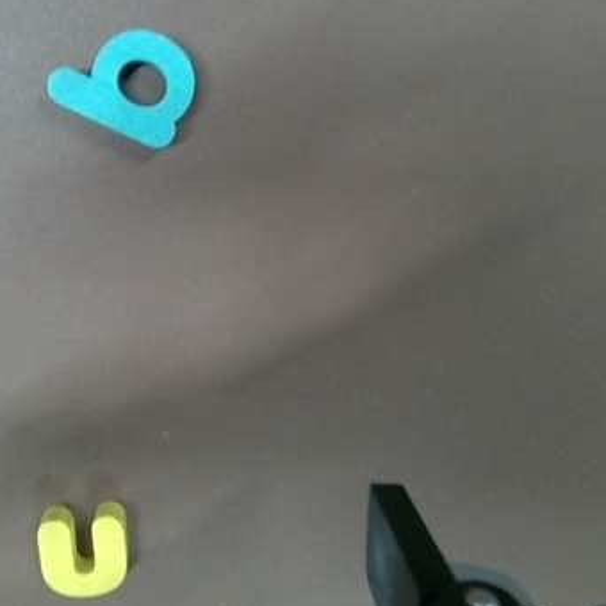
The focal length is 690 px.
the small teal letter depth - 16.1cm.
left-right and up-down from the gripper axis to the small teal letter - 1.7cm to the left, 9.5cm up.
